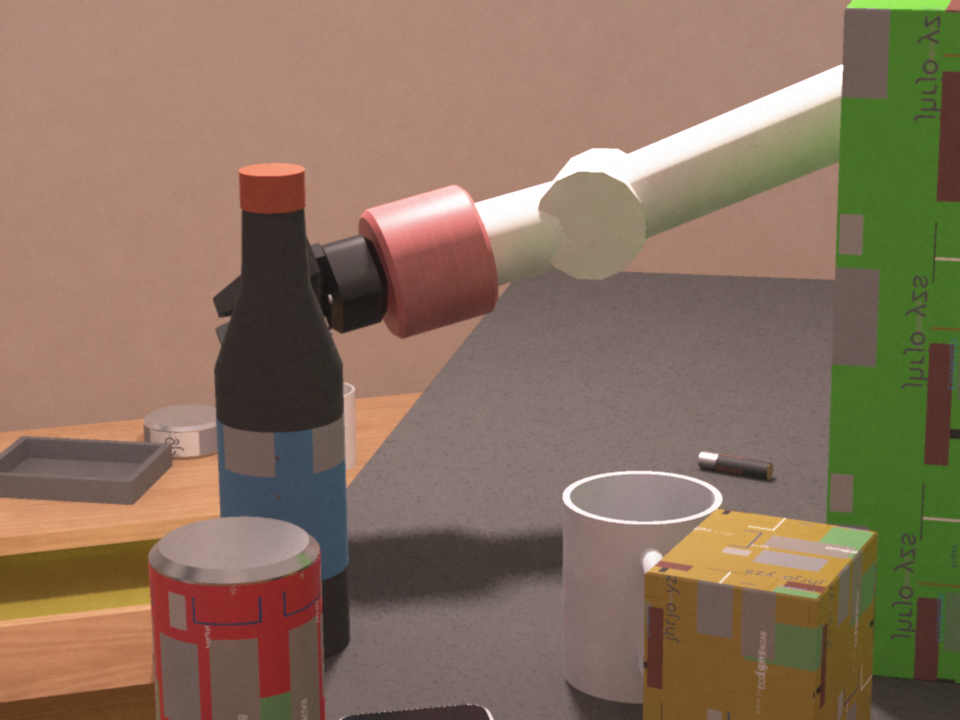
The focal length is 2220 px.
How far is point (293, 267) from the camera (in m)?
1.013
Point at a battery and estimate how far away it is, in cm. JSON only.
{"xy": [735, 465], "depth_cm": 130.2}
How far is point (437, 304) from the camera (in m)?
1.158
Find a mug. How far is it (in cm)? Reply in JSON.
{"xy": [619, 570], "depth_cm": 98.7}
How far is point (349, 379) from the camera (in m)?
3.990
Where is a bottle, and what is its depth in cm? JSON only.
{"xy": [284, 390], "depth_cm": 101.0}
